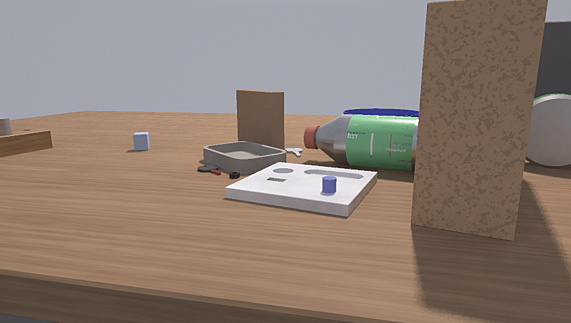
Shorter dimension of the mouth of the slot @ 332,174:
2.2 cm
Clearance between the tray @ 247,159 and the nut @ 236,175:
1.0 cm
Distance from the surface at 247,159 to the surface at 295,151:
12.7 cm
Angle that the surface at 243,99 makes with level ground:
90 degrees
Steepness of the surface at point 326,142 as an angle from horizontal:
88 degrees
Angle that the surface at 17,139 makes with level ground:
90 degrees
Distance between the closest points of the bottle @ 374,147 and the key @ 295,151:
2.3 cm
